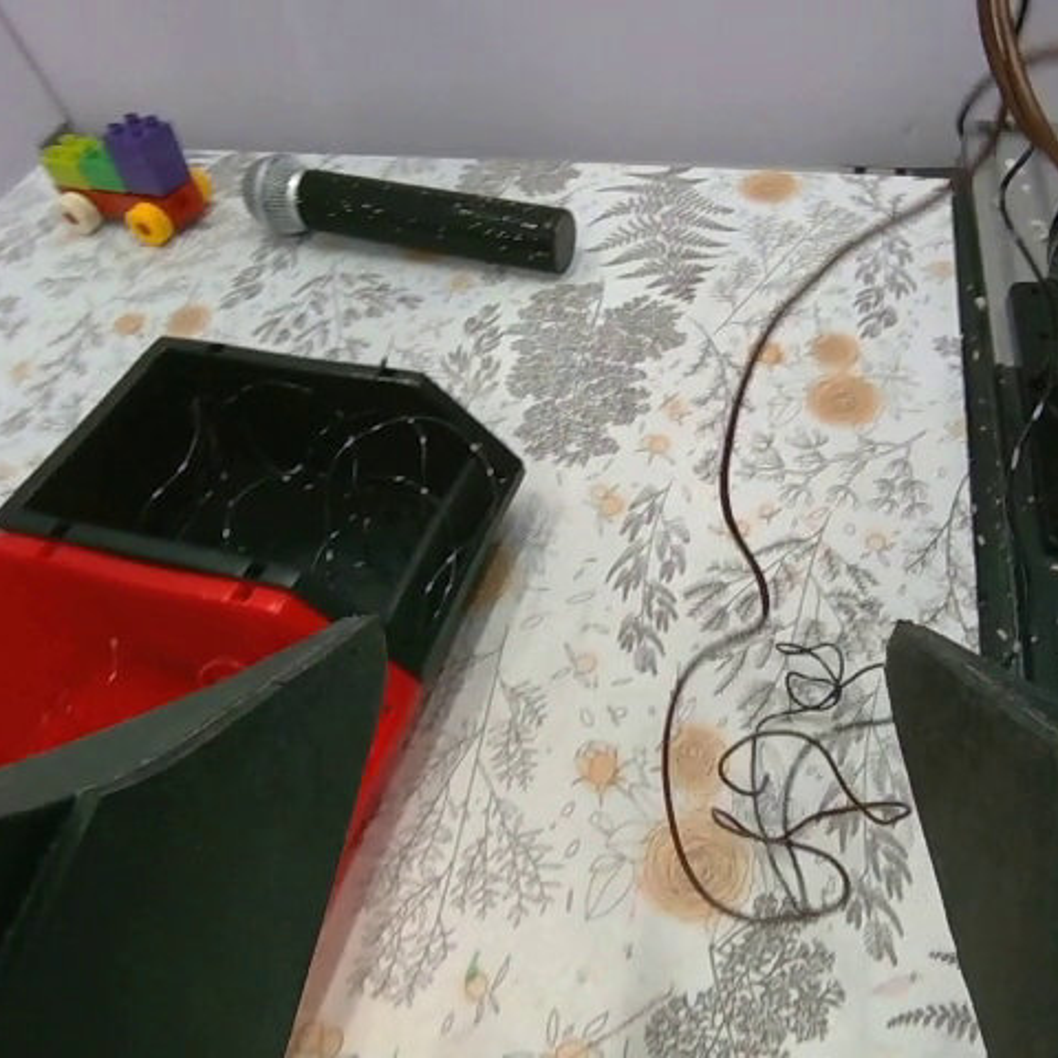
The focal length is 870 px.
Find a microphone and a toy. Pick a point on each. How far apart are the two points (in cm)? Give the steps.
Microphone: at (292, 197), depth ≈ 56.3 cm
Toy: at (128, 175), depth ≈ 57.8 cm
Difference across the image ≈ 11.9 cm
Depth difference = 57.8 - 56.3 = 1.5 cm
Distance = √(difference across the image² + depth difference²) = √(11.9² + 1.5²) = 12.0 cm
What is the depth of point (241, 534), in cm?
41.7
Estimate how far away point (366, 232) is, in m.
0.565
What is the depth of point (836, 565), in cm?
40.4
